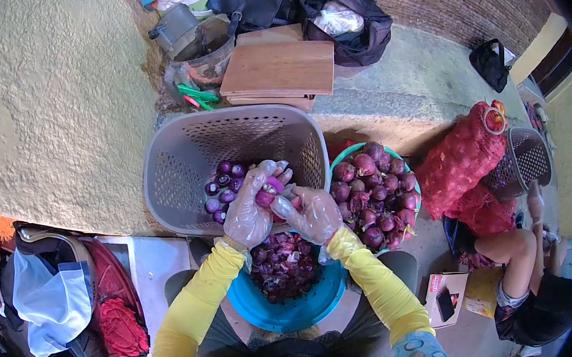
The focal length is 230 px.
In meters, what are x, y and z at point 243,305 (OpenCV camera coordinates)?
(-0.131, 0.425, 0.655)

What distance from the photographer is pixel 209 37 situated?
55.9 centimetres

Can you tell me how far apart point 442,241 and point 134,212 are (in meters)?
1.22

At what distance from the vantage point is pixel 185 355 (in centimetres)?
24.4

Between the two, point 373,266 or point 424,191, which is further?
point 424,191

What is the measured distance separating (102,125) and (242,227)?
1.244ft

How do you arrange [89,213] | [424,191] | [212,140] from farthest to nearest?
[424,191] → [212,140] → [89,213]

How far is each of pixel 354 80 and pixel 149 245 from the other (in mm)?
801

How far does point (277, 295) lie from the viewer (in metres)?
0.77

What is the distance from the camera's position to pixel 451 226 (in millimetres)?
871

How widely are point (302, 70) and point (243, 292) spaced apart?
71.8 centimetres

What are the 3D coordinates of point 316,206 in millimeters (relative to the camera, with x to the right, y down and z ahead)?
(53, 47, 380)

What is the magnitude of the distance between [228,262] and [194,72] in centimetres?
48.8

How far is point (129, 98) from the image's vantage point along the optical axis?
1.480 ft

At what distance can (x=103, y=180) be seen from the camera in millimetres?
372

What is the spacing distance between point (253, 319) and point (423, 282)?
73.5cm

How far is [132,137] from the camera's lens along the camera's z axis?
0.48m

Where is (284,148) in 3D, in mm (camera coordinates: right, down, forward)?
(-5, -102, 757)

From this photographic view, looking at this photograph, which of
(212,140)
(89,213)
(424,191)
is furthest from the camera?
(424,191)

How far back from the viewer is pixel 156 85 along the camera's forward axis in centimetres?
59.0

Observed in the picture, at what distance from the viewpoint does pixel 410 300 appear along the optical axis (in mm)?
306

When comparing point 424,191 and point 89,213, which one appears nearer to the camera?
point 89,213
